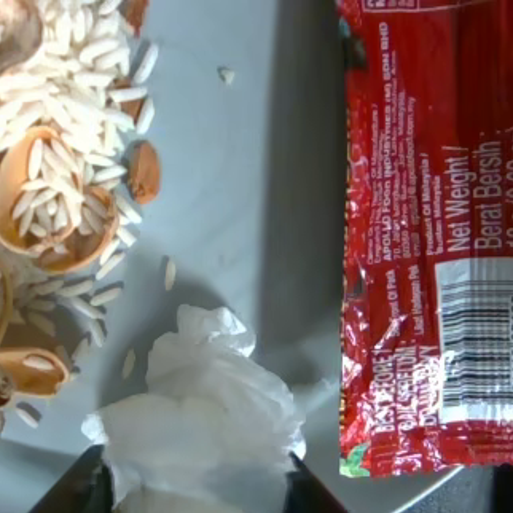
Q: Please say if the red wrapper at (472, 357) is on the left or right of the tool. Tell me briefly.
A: Should be right.
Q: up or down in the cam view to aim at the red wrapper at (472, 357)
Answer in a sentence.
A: The answer is up.
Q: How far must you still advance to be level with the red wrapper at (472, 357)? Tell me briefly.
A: 1.3cm from the fingertips.
